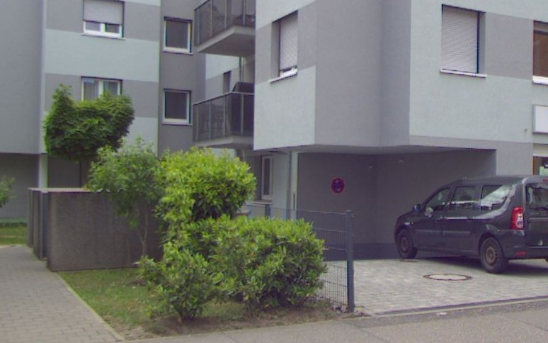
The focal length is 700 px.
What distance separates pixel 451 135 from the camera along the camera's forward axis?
13.9 metres

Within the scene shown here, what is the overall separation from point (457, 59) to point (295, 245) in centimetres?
789

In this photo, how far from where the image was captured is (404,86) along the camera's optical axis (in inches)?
533

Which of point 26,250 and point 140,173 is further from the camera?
point 26,250

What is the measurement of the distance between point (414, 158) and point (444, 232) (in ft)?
15.7

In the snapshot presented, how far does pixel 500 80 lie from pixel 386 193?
15.8ft

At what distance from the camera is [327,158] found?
60.9 feet

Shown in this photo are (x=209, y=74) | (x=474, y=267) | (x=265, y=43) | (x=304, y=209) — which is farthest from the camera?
(x=209, y=74)

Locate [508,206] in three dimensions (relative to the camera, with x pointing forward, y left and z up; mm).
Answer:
(10918, -3798, -547)

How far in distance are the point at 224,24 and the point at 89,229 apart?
27.2 ft

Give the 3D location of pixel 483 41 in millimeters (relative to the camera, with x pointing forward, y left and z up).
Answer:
(14371, -4465, 2660)

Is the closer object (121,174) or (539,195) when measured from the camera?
(121,174)

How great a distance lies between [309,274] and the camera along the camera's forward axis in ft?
25.0

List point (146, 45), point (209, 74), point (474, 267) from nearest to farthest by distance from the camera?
1. point (474, 267)
2. point (209, 74)
3. point (146, 45)

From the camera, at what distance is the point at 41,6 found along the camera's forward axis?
25.3 metres

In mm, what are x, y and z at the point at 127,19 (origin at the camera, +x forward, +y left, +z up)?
(26287, 5238, 5304)

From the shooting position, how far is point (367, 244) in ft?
61.9

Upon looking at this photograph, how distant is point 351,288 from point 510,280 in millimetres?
2536

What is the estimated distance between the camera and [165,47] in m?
28.5

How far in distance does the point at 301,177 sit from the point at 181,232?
30.2 ft

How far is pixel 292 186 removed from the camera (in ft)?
60.0

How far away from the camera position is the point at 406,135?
13545 millimetres
